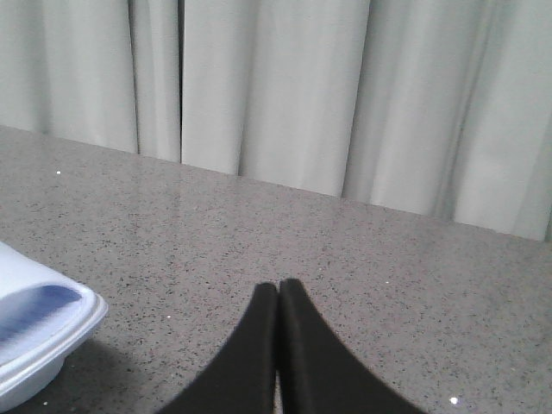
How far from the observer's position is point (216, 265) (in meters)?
0.446

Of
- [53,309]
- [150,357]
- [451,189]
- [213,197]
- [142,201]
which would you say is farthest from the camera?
[451,189]

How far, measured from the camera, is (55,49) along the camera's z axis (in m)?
0.678

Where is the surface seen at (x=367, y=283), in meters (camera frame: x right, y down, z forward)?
(0.095, 0.091, 0.454)

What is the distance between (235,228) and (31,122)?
442 millimetres

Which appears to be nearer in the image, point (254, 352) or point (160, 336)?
point (254, 352)

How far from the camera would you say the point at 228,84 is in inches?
24.39

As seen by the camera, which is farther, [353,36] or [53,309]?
[353,36]

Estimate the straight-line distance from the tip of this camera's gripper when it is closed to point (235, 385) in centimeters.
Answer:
4.9

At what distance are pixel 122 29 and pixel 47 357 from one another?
53.4cm

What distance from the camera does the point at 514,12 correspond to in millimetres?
527

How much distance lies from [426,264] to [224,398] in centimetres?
48.2

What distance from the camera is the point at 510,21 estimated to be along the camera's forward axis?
0.533 m

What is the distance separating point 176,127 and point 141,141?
7.0 cm

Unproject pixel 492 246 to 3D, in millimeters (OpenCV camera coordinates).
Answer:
(288, 65, 574)

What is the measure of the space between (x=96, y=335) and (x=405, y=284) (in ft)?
1.020

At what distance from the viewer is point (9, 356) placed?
0.213 meters

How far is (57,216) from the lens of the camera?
19.22 inches

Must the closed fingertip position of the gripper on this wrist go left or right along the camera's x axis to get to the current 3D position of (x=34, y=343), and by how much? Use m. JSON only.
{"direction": "left", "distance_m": 0.128}

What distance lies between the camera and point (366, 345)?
0.370 meters

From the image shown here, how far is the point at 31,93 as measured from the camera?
69.9cm

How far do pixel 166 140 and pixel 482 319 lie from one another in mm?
503

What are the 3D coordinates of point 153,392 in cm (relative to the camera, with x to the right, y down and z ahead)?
(-8.8, 13.6, 29.8)

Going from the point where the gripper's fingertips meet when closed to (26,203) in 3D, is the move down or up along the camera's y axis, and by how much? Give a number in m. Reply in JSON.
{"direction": "up", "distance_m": 0.026}

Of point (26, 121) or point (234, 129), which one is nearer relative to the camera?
point (234, 129)

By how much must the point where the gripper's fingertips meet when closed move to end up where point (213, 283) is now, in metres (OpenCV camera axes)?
(-0.066, 0.052, 0.300)

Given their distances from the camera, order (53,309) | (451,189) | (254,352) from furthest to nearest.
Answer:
1. (451,189)
2. (53,309)
3. (254,352)
